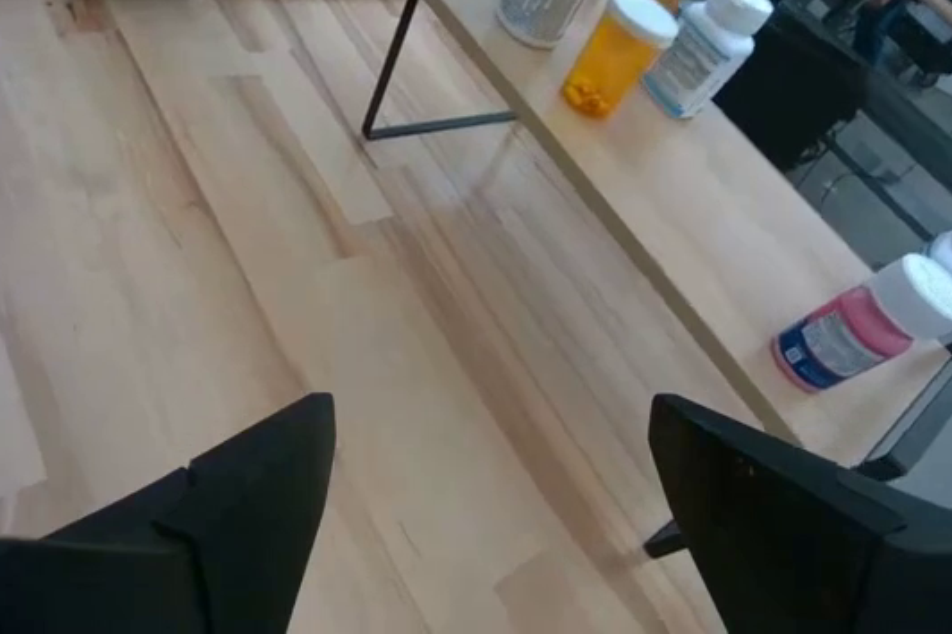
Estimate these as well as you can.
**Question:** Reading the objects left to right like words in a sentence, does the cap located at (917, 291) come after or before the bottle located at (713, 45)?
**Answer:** after

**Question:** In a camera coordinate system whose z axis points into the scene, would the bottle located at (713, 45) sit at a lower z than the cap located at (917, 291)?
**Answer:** no

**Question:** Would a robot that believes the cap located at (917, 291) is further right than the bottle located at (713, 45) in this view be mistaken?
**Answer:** no

